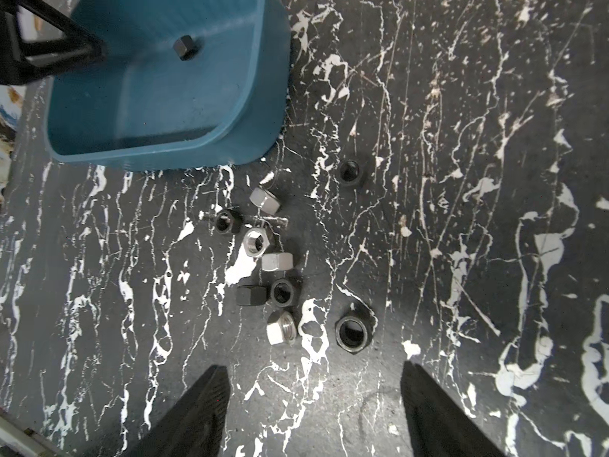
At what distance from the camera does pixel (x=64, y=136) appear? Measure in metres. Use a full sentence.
From where the picture was taken, pixel (x=64, y=136) is about 0.268 metres away.

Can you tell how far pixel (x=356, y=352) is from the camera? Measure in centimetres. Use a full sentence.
The distance from the camera to pixel (x=356, y=352) is 16.9 centimetres.

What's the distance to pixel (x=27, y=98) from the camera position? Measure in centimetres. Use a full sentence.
From where the picture was taken, pixel (x=27, y=98) is about 43.4 centimetres away.

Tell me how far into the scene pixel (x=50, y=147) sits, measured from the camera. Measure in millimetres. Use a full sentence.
Pixel (x=50, y=147) sits 251 millimetres from the camera.

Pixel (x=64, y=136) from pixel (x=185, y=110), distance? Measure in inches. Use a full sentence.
Pixel (x=185, y=110) lies at a distance from pixel (x=64, y=136) of about 4.7 inches.

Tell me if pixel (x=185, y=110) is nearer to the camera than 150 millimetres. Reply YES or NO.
NO

